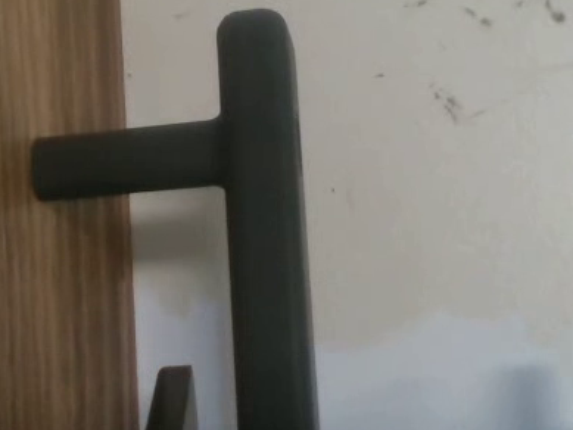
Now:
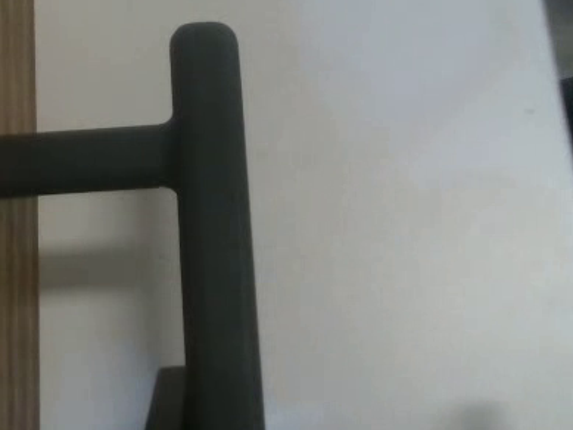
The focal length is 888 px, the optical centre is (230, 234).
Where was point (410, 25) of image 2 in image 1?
out of view
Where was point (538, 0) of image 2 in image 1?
out of view
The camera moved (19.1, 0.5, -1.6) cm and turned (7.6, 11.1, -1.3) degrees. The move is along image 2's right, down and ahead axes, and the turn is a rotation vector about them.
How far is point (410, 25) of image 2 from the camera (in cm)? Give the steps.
Match in image 1: out of view, so can't triangulate
Estimated depth ≈ 26.8 cm
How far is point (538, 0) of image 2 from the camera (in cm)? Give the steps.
Match in image 1: out of view, so can't triangulate
Estimated depth ≈ 26.9 cm
